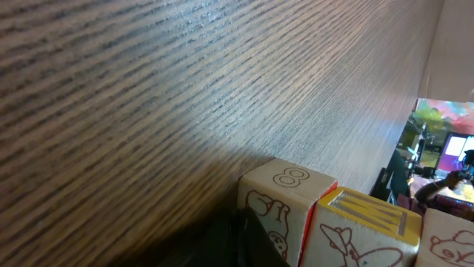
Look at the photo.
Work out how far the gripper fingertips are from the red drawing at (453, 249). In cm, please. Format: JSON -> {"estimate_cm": 7.2}
